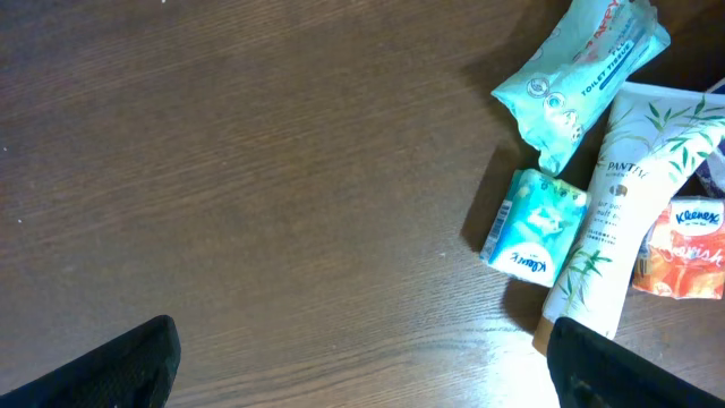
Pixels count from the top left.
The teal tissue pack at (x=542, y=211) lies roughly 8.4in from the fingertips.
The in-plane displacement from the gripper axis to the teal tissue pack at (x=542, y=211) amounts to 5.1in to the right and 1.7in down.
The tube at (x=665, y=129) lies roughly 10.6in from the fingertips.
